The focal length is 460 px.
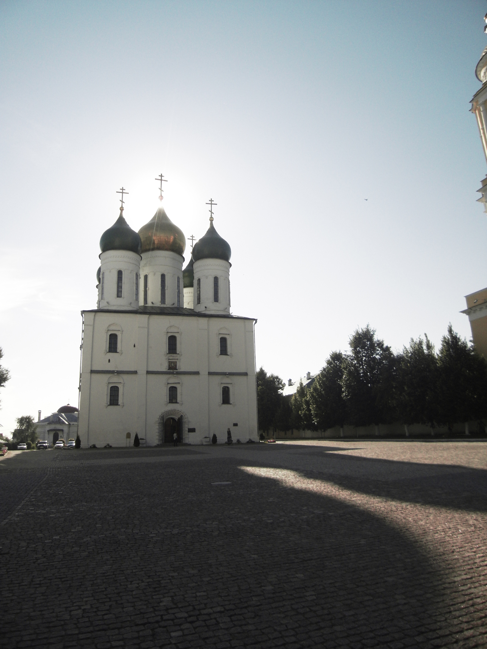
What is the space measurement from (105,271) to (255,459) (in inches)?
1076

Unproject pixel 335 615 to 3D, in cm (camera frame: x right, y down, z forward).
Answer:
(71, 226, 359)

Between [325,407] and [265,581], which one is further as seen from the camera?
[325,407]

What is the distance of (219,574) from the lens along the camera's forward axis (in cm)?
457

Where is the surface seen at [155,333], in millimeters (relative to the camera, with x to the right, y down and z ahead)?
(-7221, 742, 37938)

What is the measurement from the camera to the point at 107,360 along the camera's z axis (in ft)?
119

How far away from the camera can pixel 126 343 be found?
3716 centimetres

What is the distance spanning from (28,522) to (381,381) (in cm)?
3742

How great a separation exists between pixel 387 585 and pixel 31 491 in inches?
349

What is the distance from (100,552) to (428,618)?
367 cm

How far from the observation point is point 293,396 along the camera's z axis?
187 feet

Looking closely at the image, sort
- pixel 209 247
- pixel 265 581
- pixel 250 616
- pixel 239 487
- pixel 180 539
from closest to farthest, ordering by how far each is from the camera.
1. pixel 250 616
2. pixel 265 581
3. pixel 180 539
4. pixel 239 487
5. pixel 209 247

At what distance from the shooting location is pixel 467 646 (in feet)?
10.2

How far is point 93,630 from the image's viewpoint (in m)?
3.44

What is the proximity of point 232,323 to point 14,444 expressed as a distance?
1845 inches

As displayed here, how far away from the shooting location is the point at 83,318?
3688 cm

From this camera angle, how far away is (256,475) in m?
12.0

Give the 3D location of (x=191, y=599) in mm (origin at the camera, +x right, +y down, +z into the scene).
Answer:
(-442, 2359, 3969)

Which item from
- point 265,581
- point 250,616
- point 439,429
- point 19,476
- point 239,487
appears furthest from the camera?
point 439,429

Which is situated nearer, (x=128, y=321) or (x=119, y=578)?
(x=119, y=578)

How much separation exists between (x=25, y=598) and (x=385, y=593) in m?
3.16

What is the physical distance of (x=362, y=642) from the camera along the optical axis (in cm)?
319

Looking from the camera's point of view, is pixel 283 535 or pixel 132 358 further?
pixel 132 358
